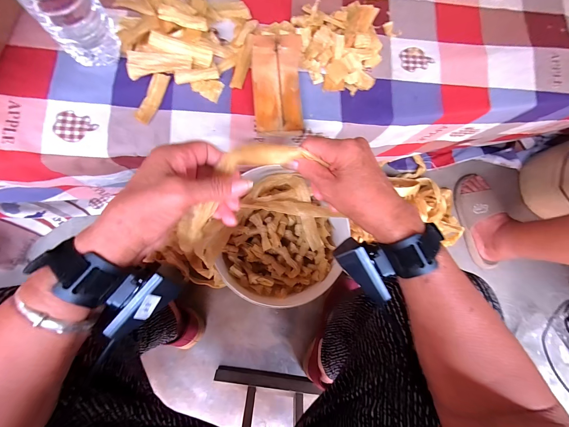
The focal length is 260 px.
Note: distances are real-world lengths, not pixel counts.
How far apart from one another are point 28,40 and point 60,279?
403mm

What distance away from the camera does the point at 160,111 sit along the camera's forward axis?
0.340 metres

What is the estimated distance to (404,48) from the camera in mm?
390

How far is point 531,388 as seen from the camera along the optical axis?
20.5 centimetres

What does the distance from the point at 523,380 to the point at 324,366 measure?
1.317 feet

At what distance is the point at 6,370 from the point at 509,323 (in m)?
0.974

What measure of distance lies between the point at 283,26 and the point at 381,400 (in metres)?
0.505

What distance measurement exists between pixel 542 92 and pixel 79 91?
26.72 inches

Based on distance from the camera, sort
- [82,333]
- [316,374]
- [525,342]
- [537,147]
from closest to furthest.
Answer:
[82,333] → [316,374] → [525,342] → [537,147]

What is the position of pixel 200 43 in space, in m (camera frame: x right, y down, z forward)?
(-0.110, -0.222, 0.333)

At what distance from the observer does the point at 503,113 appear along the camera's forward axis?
40.6cm

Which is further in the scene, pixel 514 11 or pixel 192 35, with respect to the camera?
pixel 514 11

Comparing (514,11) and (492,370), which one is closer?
(492,370)

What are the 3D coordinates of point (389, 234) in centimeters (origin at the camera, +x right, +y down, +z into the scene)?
(9.7, 1.9, 23.5)

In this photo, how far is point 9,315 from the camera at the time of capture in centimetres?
17.5

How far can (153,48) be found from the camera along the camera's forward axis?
0.329 m

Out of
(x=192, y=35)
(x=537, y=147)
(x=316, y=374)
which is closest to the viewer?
(x=192, y=35)

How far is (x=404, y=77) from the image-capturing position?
380mm

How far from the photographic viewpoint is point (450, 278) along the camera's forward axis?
0.227 meters

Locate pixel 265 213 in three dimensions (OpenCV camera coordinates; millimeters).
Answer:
(-38, 0, 505)

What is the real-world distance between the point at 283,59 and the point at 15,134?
34.8 cm

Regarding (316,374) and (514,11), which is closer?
(514,11)

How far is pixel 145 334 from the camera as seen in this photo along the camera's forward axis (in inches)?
16.21
